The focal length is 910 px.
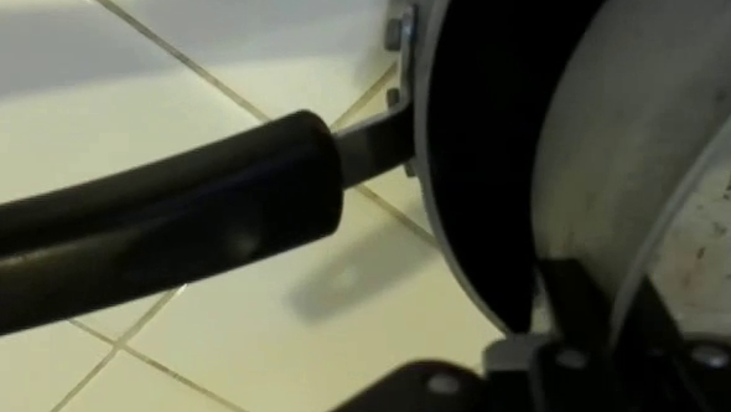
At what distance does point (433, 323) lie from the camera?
349 mm

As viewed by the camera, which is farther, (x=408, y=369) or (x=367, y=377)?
(x=367, y=377)

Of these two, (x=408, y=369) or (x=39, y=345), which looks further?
(x=39, y=345)

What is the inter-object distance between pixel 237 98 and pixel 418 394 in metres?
0.189

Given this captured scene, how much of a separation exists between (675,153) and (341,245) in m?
0.201

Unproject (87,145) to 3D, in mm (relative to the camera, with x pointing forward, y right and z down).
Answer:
(299, -89, -19)

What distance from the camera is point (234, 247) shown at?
19.6 cm

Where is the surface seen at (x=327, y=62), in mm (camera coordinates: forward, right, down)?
(283, -11, -44)

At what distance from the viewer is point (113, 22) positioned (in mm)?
274

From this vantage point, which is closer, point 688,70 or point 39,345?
point 688,70

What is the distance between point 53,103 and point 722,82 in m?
0.220

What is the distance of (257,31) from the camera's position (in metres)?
0.277

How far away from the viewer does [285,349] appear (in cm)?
35.5

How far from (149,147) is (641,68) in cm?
19.0

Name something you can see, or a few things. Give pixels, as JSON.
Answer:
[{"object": "black pot", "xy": [501, 104]}]

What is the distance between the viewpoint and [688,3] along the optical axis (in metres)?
0.145

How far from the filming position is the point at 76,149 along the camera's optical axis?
300 millimetres

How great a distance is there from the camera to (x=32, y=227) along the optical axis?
0.607 ft
